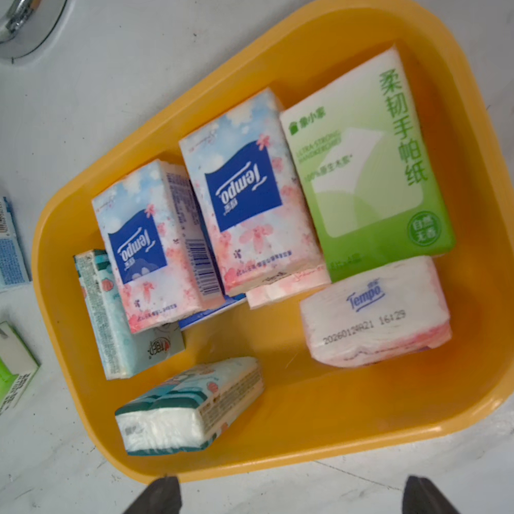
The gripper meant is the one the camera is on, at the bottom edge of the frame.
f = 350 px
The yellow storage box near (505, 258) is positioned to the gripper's right.
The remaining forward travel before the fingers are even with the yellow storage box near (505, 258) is 5.8 cm.
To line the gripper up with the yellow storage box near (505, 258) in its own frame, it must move 4.4 cm up.
